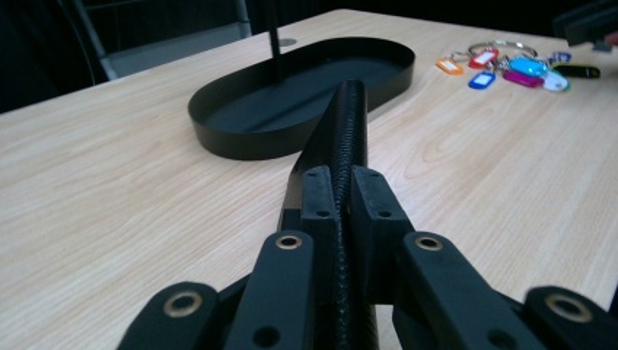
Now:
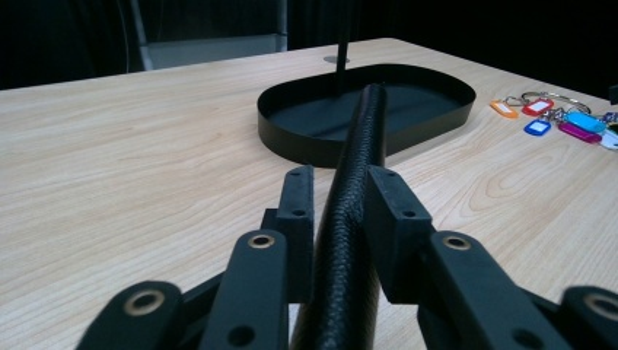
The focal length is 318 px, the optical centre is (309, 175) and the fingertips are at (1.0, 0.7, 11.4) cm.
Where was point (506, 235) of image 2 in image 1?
[438, 199]
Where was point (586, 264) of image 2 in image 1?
[514, 215]
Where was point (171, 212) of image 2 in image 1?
[103, 232]
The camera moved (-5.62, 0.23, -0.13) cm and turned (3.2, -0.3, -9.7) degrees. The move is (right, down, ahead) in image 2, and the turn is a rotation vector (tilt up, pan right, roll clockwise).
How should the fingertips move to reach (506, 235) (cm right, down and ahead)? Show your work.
In image 1: (438, 199)
Lens distortion: small
Without the rotation = (438, 199) rotated by (-3.2, 0.3, 9.7) degrees = (433, 239)
Disparity in x = 433 - 506 = -73 px
Pixels from centre = 433 - 309 = 124 px
Depth = (focal length · move right - pixels from centre · move ahead) / disparity = (318 · (-5.62) - 124 · (-0.13)) / (-73) = (-1787.16 - (-16.12)) / (-73) = -1771.04 / (-73) = 24.3 cm
Right of the camera ≈ 15.3 cm
Down from the camera ≈ 4.6 cm
Offset = (right, down, depth) - fingertips = (15.3, 4.6, 24.3) - (1.0, 0.7, 11.4) = (14.3, 3.9, 12.9) cm
If I closed now, would that point be between the fingertips? no
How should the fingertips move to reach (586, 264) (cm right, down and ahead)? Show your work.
In image 1: (514, 215)
Lens distortion: small
Without the rotation = (514, 215) rotated by (-3.2, 0.3, 9.7) degrees = (507, 268)
Disparity in x = 507 - 586 = -79 px
Pixels from centre = 507 - 309 = 198 px
Depth = (focal length · move right - pixels from centre · move ahead) / disparity = (318 · (-5.62) - 198 · (-0.13)) / (-79) = (-1787.16 - (-25.74)) / (-79) = -1761.42 / (-79) = 22.3 cm
Right of the camera ≈ 19.7 cm
Down from the camera ≈ 6.3 cm
Offset = (right, down, depth) - fingertips = (19.7, 6.3, 22.3) - (1.0, 0.7, 11.4) = (18.7, 5.6, 10.9) cm
If I closed now, would that point be between the fingertips? no
